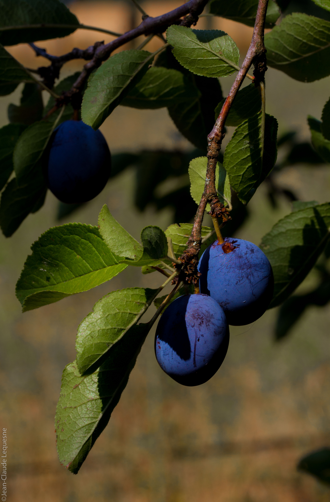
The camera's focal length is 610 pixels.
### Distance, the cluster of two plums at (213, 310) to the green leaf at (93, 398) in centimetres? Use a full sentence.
The cluster of two plums at (213, 310) and the green leaf at (93, 398) sit about 6.9cm from each other.

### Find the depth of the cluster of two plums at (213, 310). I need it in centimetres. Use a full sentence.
By my estimate, the cluster of two plums at (213, 310) is 25.8cm from the camera.

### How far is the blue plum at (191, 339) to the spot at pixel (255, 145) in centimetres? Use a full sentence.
The distance from the blue plum at (191, 339) to the spot at pixel (255, 145) is 9.4cm.

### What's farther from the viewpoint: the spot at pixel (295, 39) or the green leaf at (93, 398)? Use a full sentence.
Comparing the green leaf at (93, 398) and the spot at pixel (295, 39), the more distant object is the spot at pixel (295, 39).

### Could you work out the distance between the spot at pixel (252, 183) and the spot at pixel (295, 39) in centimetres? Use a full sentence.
Between the spot at pixel (252, 183) and the spot at pixel (295, 39), the distance is 10.0cm.

